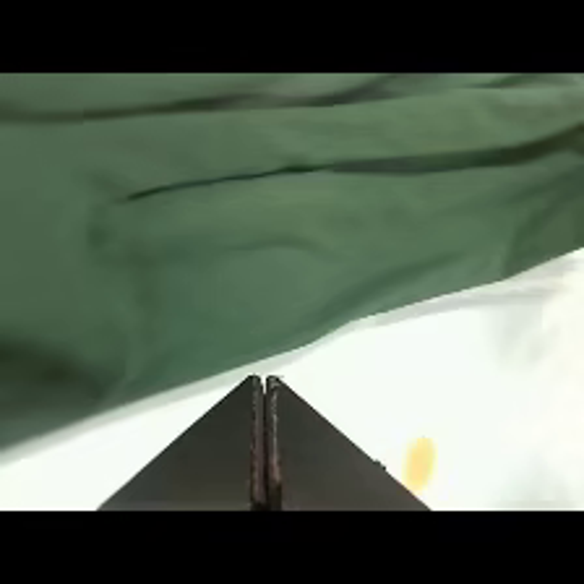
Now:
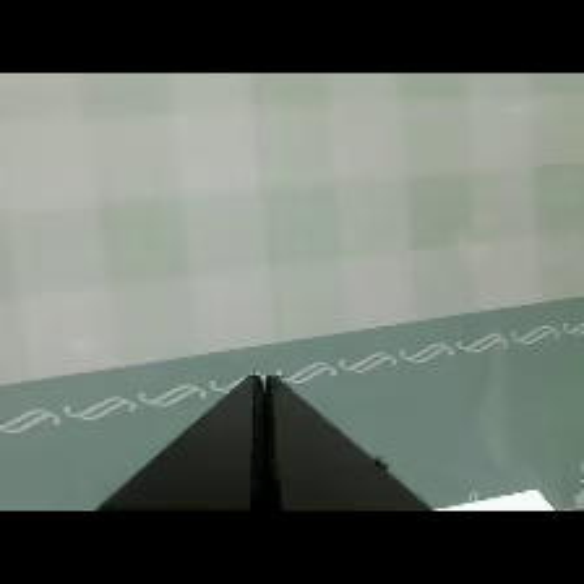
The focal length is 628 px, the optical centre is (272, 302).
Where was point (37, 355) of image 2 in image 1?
out of view
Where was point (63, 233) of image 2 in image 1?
out of view
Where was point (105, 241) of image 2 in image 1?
out of view
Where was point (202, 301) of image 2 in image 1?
out of view
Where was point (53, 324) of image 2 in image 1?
out of view
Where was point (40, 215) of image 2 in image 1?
out of view
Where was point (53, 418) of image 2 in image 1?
out of view
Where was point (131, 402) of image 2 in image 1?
out of view
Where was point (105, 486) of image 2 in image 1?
out of view
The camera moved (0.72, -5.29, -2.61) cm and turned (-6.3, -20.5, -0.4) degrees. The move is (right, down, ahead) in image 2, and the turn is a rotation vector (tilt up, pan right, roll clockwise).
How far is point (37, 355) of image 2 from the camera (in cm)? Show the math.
In image 1: out of view, so can't triangulate
Estimated depth ≈ 29.0 cm
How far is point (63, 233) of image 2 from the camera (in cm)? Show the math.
In image 1: out of view, so can't triangulate
Estimated depth ≈ 28.7 cm
